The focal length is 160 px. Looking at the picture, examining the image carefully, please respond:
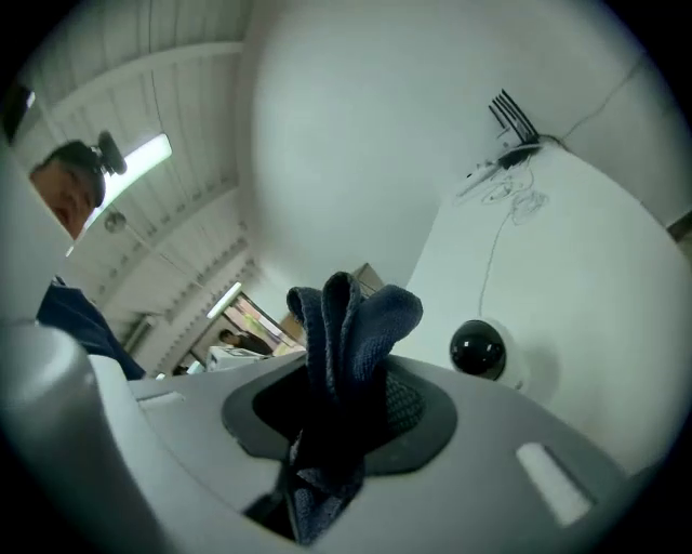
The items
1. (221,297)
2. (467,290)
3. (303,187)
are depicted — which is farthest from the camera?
(221,297)

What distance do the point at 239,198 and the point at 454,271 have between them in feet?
9.24

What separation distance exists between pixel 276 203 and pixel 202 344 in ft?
14.04

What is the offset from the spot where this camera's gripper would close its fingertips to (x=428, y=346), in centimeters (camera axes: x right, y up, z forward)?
(17.4, -9.5, 17.7)

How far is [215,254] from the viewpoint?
2762mm

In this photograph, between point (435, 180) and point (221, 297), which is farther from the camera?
point (221, 297)

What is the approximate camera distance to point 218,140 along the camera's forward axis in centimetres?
120.0

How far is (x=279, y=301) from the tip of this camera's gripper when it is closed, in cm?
480.4

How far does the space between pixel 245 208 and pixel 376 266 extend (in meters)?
2.17

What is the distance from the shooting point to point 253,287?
4.32 metres

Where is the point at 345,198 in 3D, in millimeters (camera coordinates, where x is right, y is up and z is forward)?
(13, 569, 1200)

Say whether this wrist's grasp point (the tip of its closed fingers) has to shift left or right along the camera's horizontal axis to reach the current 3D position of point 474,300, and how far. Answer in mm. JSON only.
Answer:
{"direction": "right", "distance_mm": 256}

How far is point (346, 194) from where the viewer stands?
1.17m

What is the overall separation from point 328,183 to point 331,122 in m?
0.45

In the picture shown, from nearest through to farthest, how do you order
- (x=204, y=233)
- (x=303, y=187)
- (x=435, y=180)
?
1. (x=435, y=180)
2. (x=303, y=187)
3. (x=204, y=233)

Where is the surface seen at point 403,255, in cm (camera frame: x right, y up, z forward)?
(48.9, 13.1, 127.8)

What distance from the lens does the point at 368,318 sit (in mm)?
87

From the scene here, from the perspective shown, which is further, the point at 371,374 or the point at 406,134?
the point at 406,134

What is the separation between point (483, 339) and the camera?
4.32 inches

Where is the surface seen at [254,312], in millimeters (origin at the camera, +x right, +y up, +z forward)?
(-2528, -1143, 4220)

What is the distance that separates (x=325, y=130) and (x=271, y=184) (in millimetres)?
925

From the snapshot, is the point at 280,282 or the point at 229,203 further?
the point at 280,282

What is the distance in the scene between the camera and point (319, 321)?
0.09m

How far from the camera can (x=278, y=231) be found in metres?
2.10

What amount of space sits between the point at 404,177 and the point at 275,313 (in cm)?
457.8

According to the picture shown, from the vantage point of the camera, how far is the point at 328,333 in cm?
8.3

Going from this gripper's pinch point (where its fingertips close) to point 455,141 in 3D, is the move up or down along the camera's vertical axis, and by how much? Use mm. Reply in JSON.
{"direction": "up", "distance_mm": 686}
